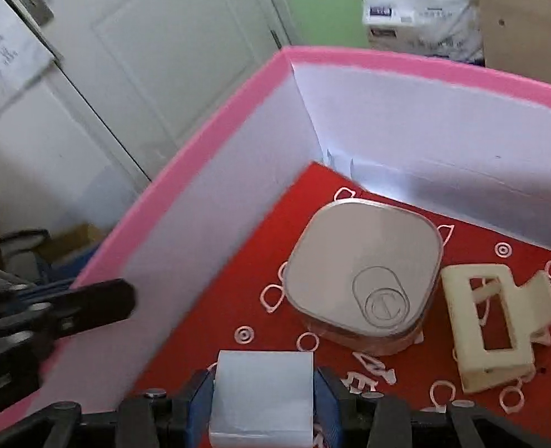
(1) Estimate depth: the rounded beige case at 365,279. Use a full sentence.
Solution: Measured from the camera, the rounded beige case at 365,279 is 20.1 cm away.
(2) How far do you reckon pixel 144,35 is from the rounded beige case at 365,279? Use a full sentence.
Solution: A string stretched from pixel 144,35 to the rounded beige case at 365,279 would measure 123.3 cm.
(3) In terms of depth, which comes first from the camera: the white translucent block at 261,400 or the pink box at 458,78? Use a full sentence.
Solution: Comparing the white translucent block at 261,400 with the pink box at 458,78, the nearer to the camera is the white translucent block.
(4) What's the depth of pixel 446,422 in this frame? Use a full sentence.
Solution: Pixel 446,422 sits 8.0 cm from the camera.
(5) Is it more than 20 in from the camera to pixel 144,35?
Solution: Yes.
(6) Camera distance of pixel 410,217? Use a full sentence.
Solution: In camera coordinates, pixel 410,217 has a depth of 21.4 cm.
